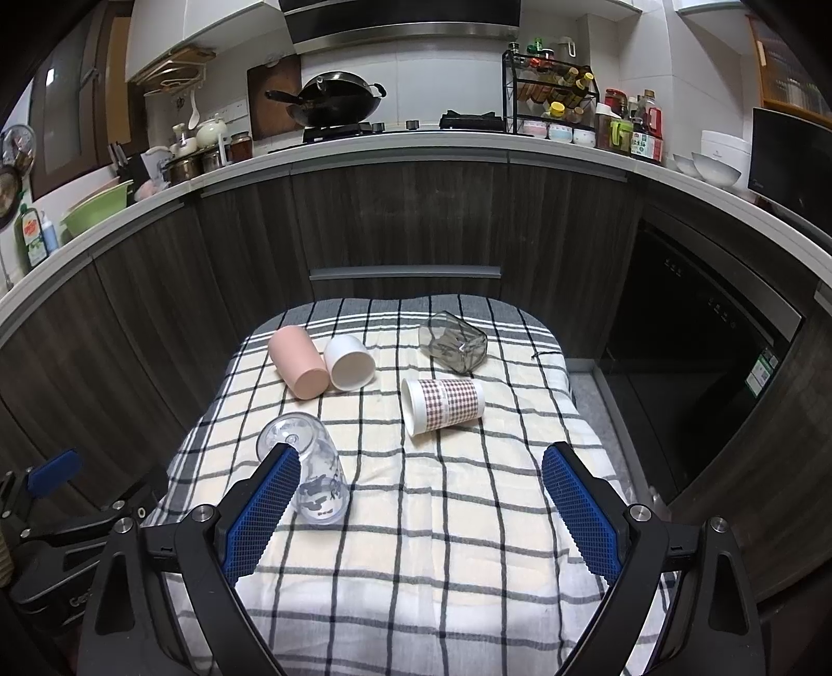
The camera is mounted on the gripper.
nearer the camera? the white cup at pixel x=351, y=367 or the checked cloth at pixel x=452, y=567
the checked cloth
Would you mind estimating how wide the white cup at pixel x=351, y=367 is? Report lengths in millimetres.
64 millimetres
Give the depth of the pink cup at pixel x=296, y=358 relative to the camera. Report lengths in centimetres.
43.5 centimetres
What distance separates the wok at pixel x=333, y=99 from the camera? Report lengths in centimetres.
72.1 centimetres
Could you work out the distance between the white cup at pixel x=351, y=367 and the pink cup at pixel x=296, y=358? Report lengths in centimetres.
8.2 centimetres
